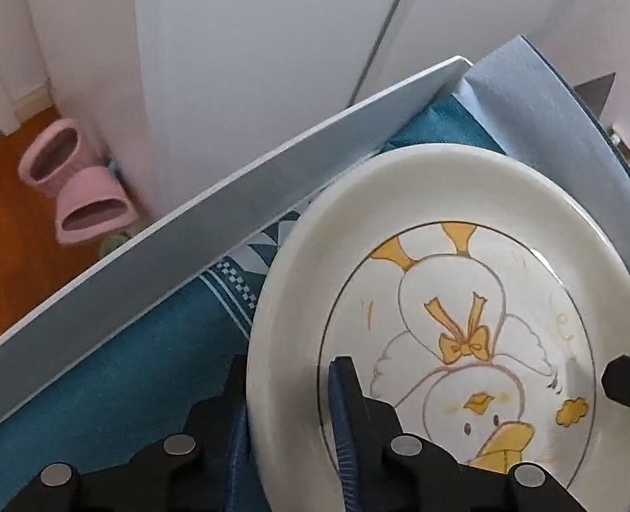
From the camera, how far is the spot at pixel (68, 457)? Report lengths in cm. 11 centimeters.
depth of the spot at pixel (379, 406)
Report lengths in cm. Roughly 9 centimeters from the viewpoint.
Hey, which is nearer the camera, the spot at pixel (403, 440) or the spot at pixel (336, 392)? The spot at pixel (403, 440), by the look of it.
Any idea how far the spot at pixel (68, 457) is from the spot at pixel (38, 219)? Report lengths in cm. That's roughly 90 centimeters.
Does the spot at pixel (143, 271) lie farther from the camera than the spot at pixel (38, 219)? Return a boolean. false
Between the spot at pixel (336, 392) and the spot at pixel (134, 375), what's the distance? Report lengths in cm. 8 centimeters or so.
Give the depth of the spot at pixel (134, 375) relative to the camera. Report lengths in cm. 13 centimeters from the camera.
